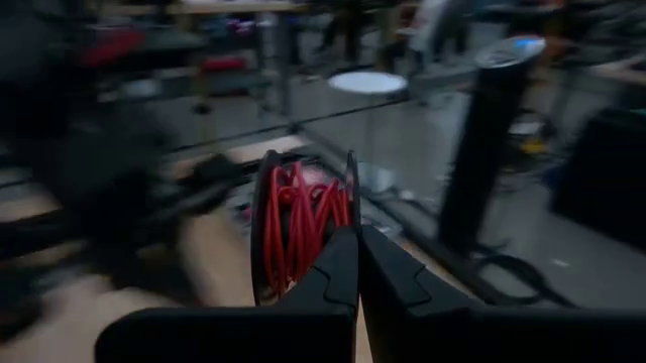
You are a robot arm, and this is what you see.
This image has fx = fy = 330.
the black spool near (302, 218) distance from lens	119 millimeters
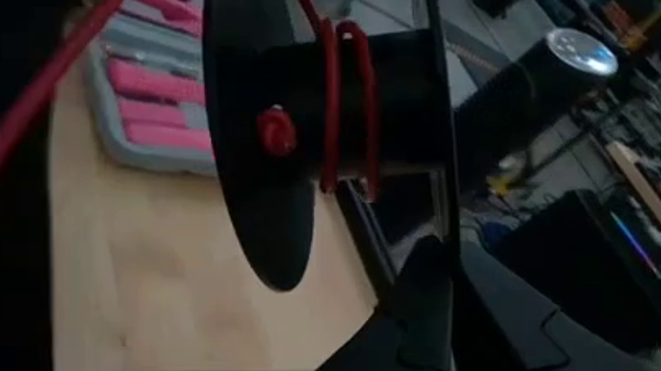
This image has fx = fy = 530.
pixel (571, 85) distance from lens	826 millimeters
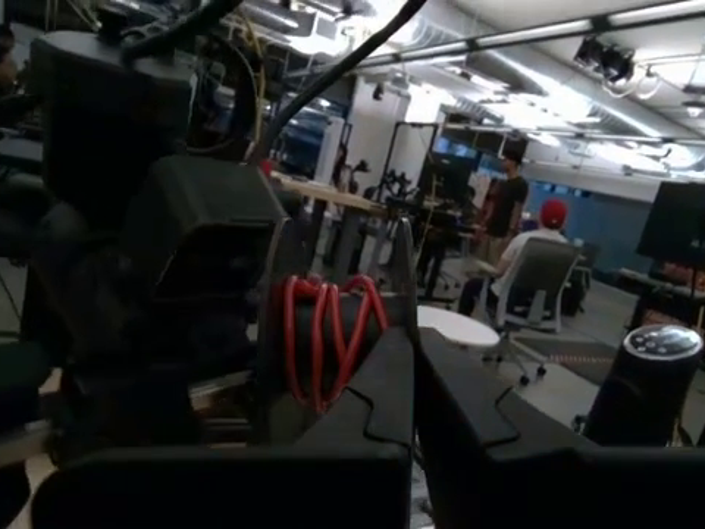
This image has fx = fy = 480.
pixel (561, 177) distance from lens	5032 millimeters
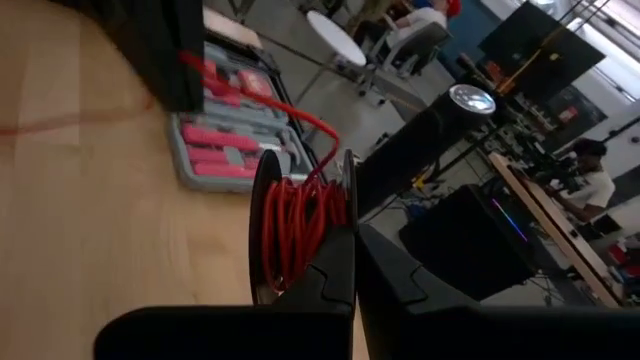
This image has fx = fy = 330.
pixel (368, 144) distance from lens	2859 millimeters
